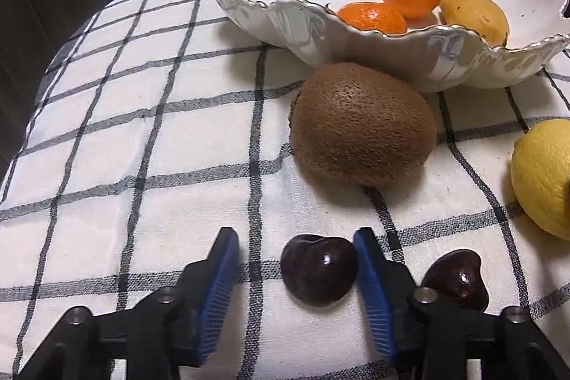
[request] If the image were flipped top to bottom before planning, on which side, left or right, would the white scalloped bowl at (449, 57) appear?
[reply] Right.
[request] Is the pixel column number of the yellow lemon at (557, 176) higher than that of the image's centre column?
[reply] Yes.
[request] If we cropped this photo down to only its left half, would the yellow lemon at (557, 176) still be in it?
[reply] No.
